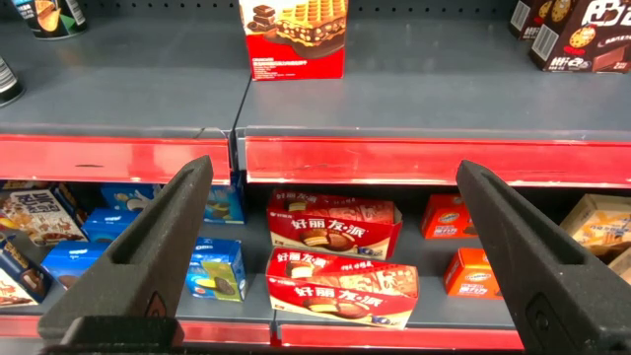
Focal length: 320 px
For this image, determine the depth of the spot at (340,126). 0.277 m
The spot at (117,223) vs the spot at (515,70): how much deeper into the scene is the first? 0.204 m
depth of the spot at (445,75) 0.341 m
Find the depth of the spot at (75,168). 0.293 m
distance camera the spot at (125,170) 0.292 m
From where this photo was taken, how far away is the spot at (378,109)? 0.295 m
